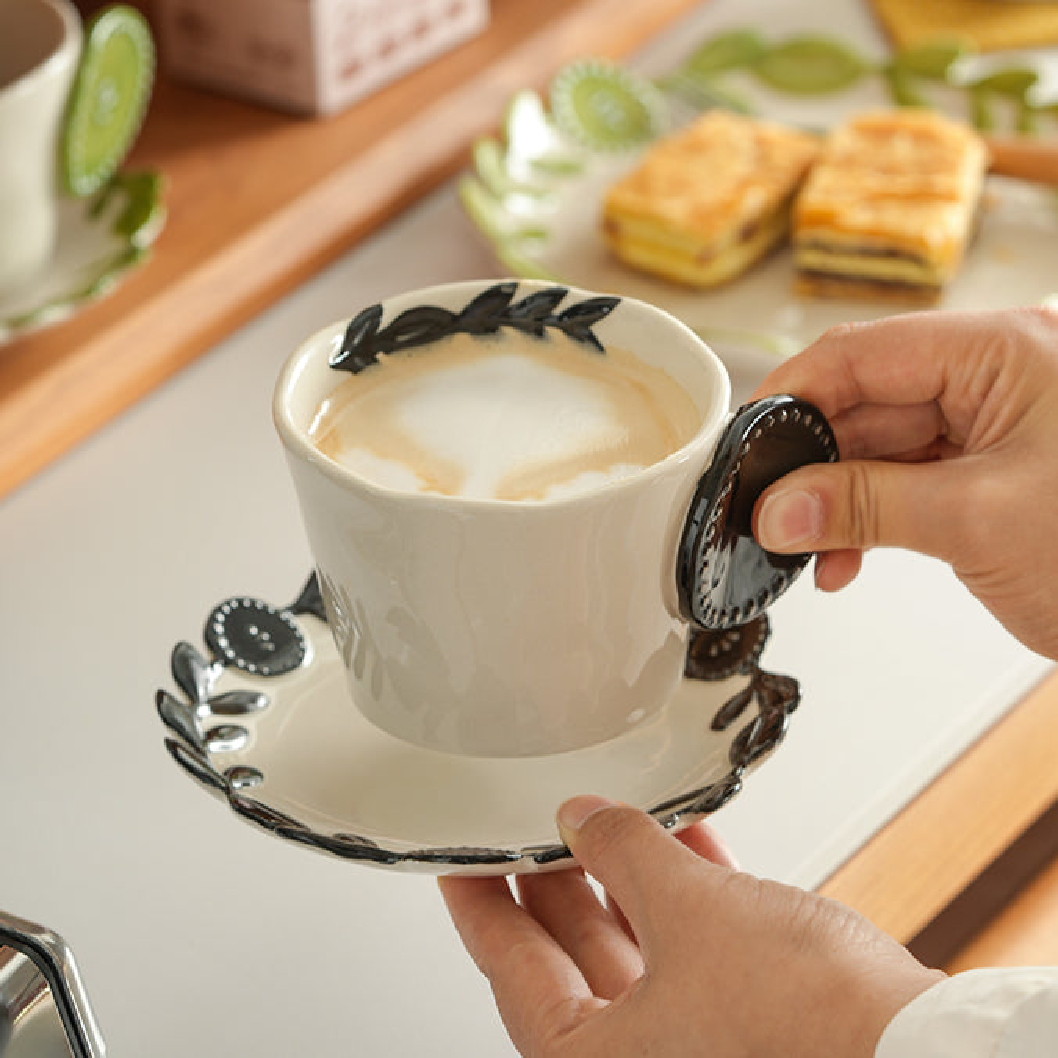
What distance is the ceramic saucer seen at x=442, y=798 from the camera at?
508 millimeters
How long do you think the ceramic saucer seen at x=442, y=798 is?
130 millimeters
